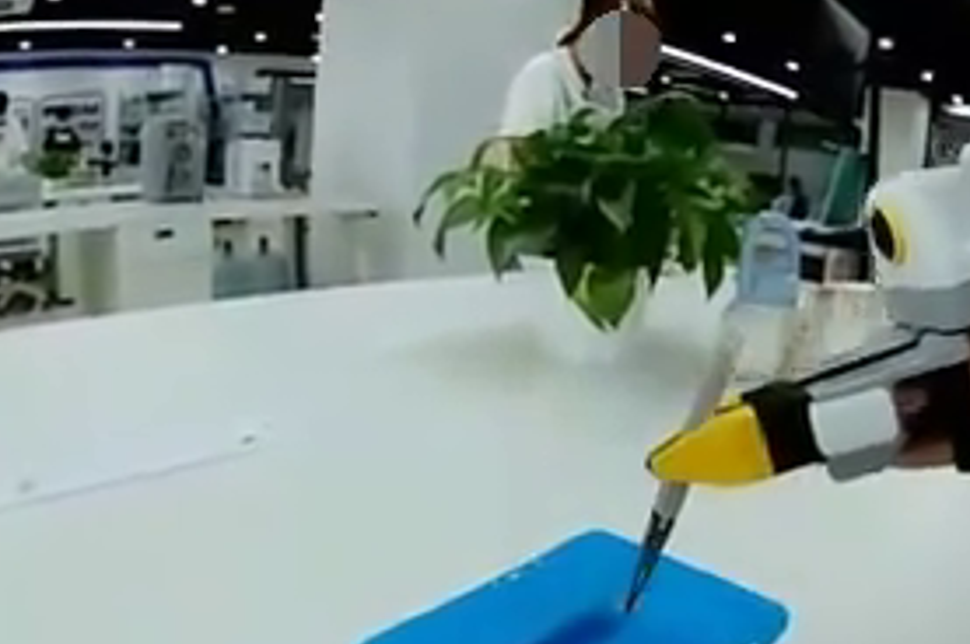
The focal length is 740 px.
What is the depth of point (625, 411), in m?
0.746
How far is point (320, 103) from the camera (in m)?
3.564
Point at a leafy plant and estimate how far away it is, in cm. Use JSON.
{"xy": [628, 197], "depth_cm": 74.5}
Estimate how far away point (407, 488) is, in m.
0.546
